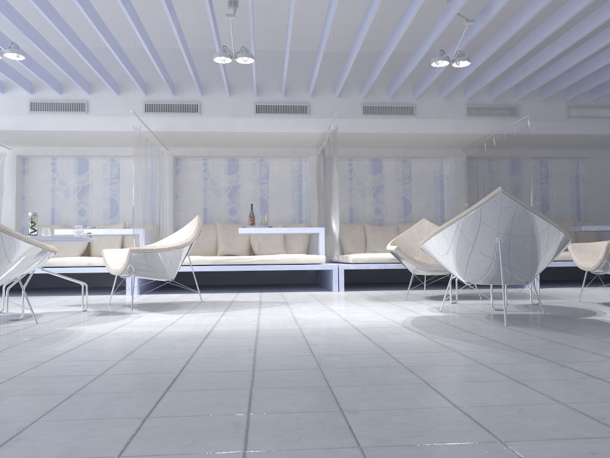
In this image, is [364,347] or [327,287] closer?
[364,347]

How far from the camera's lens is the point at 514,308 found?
3.80 meters

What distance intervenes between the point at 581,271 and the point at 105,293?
268 inches

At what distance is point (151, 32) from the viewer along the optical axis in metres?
6.30

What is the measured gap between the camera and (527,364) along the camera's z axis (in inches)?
72.1

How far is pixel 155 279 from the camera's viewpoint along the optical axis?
4.23m

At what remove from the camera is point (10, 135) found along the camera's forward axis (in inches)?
270

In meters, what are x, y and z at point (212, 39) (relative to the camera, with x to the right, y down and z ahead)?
(-1.14, -2.34, 6.53)

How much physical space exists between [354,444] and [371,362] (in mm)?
836

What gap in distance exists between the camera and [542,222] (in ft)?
9.66

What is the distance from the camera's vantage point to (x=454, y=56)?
18.1 feet

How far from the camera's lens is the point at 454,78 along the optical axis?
6.46m

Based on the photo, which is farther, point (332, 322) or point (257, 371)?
point (332, 322)

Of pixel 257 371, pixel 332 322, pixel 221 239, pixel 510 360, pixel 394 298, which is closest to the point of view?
pixel 257 371

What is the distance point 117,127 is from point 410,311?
186 inches

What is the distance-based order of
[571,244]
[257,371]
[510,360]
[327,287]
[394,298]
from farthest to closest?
[327,287], [394,298], [571,244], [510,360], [257,371]

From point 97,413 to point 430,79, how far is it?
5.82 meters

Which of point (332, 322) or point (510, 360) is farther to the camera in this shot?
point (332, 322)

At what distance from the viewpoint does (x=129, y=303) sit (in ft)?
15.1

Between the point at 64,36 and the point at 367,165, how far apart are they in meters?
4.59

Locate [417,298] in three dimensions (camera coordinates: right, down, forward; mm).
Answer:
(1016, 625, 4755)

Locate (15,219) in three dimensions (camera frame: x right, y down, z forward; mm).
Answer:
(-4107, -131, 7486)

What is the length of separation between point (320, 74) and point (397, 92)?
41.3 inches
